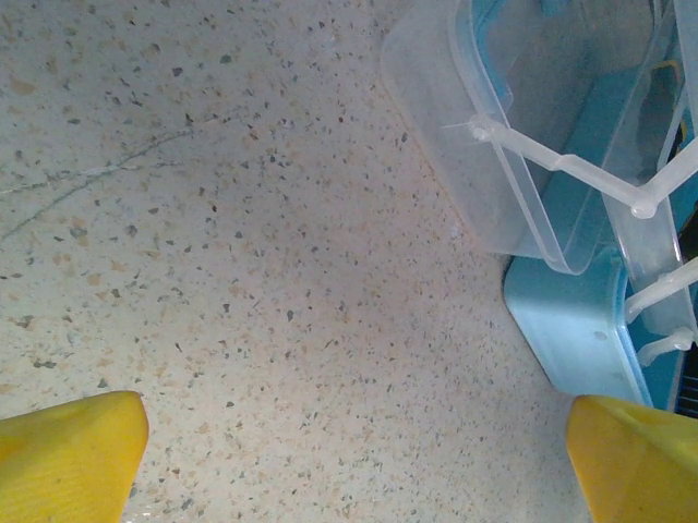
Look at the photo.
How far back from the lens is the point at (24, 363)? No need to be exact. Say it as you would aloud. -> Eleven centimetres
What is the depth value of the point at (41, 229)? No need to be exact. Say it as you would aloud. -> Eleven centimetres
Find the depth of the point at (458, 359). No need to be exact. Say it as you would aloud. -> Twenty-five centimetres
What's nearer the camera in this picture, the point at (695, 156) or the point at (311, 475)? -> The point at (695, 156)
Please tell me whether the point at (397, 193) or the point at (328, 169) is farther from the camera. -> The point at (397, 193)
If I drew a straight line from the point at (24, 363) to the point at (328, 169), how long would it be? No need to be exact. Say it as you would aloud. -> Twelve centimetres
